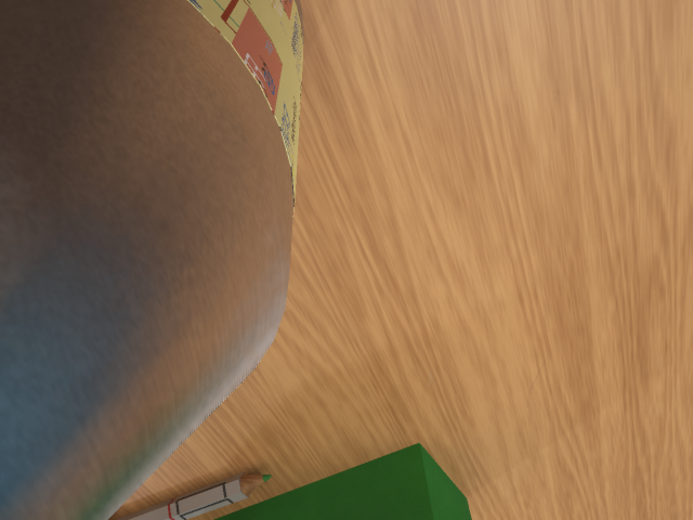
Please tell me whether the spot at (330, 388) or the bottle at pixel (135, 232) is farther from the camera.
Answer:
the spot at (330, 388)
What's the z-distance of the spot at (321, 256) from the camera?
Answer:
162 mm
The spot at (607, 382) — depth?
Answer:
205 mm
